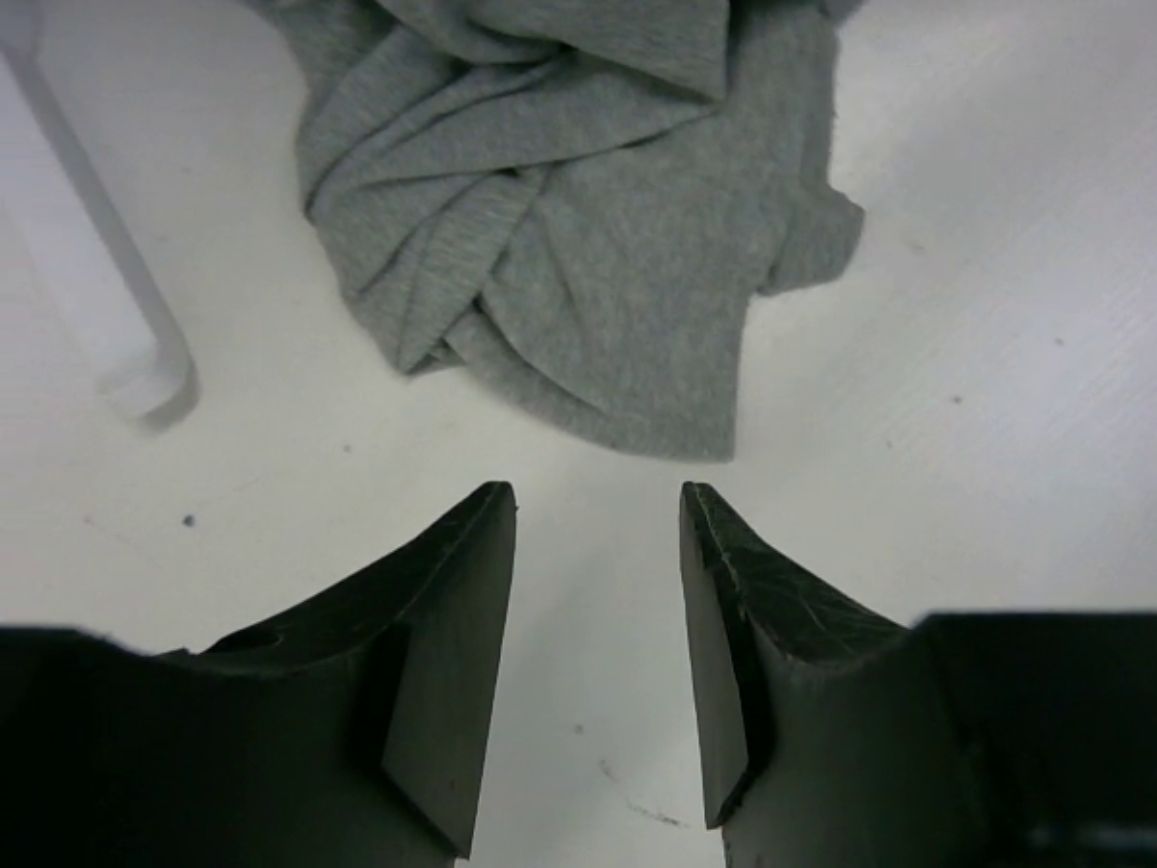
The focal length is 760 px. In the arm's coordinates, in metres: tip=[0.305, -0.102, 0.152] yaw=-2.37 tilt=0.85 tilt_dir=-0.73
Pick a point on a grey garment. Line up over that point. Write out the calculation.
Grey garment: at (566, 141)
Going straight down, the gripper lands at: (638, 443)
Offset right in the image ≈ -0.022 m
Offset up in the image ≈ 0.108 m
Image right, in the arm's axes = (cos(yaw), sin(yaw)) = (cos(-2.37), sin(-2.37)) = (-0.717, -0.697)
Image up, in the arm's axes = (-sin(yaw), cos(yaw)) = (0.697, -0.717)
Move = offset right × image right + offset up × image up = -0.022 × (-0.717, -0.697) + 0.108 × (0.697, -0.717) = (0.091, -0.062) m
New position = tip + move = (0.305, -0.102) + (0.091, -0.062) = (0.396, -0.164) m
Length of the move = √(0.091² + (-0.062)²) = 0.110 m
Lined up to begin with (within 0.02 m)? 0.110 ≥ 0.02, so no
